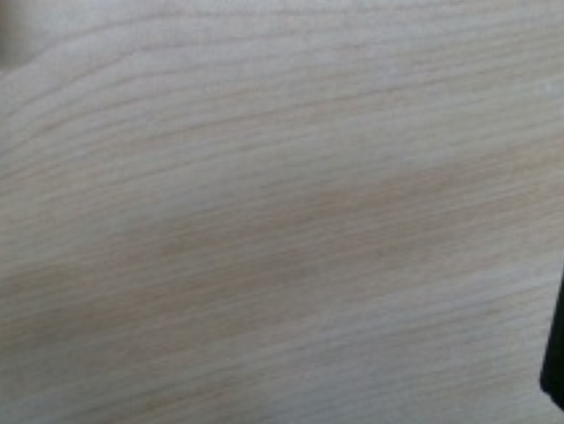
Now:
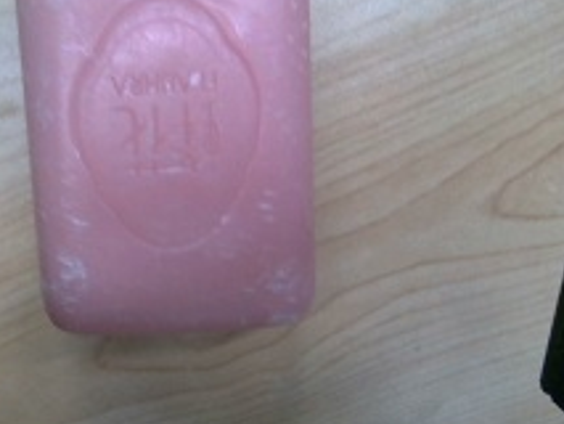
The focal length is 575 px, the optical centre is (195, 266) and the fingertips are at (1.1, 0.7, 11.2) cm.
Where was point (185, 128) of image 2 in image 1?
out of view
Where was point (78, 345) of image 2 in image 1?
out of view
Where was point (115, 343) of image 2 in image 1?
out of view
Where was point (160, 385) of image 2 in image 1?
out of view
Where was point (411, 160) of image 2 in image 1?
out of view
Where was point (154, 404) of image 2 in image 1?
out of view
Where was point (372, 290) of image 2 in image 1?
[97, 41]
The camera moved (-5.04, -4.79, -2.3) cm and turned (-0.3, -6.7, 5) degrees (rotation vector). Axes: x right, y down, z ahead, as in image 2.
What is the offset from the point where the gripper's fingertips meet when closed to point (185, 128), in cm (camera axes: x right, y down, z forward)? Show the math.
Match in image 1: out of view, so can't triangulate
Depth by eye: about 9.9 cm
Right of the camera = (x - centre x) * depth / focal length = (185 - 195) * 9.9 / 575 = -0.2 cm
Down from the camera = (y - centre y) * depth / focal length = (128 - 266) * 9.9 / 575 = -2.4 cm
Offset = (right, down, depth) - fingertips = (-0.2, -2.4, 9.9) - (1.1, 0.7, 11.2) = (-1.3, -3.1, -1.3) cm
Between the fingers? no
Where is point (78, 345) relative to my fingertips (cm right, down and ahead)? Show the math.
Match in image 1: out of view, so can't triangulate
Depth by eye: about 13.7 cm
Right of the camera = (x - centre x) * depth / focal length = (78 - 195) * 13.7 / 575 = -2.8 cm
Down from the camera = (y - centre y) * depth / focal length = (345 - 266) * 13.7 / 575 = 1.9 cm
Offset = (right, down, depth) - fingertips = (-2.8, 1.9, 13.7) - (1.1, 0.7, 11.2) = (-3.9, 1.2, 2.5) cm
Between the fingers? no
